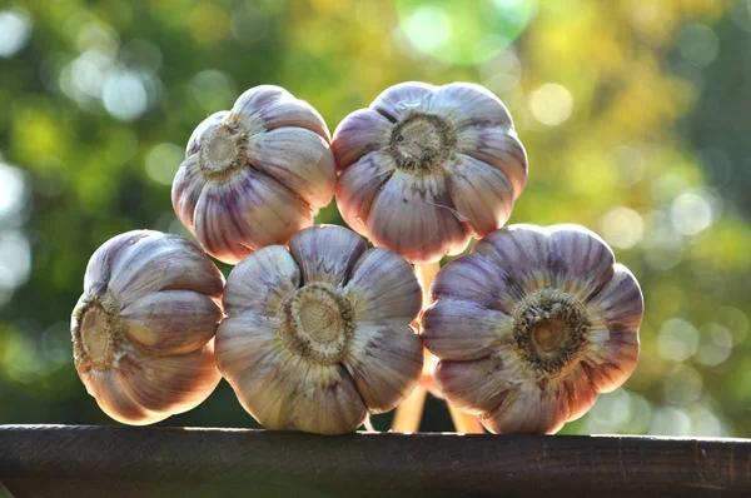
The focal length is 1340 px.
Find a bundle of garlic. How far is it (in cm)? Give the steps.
Position in the image: (347, 288)
Edges: (86, 278), (632, 278)
Size in the image = 632 − 86 = 546 px
Actual size ≈ 15.5 cm
Distance from the camera = focal length × actual size / size in the image = 1340 × 15.5 / 546 = 38.0 cm
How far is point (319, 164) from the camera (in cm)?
39.4
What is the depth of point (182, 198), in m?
0.408
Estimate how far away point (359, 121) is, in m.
0.402
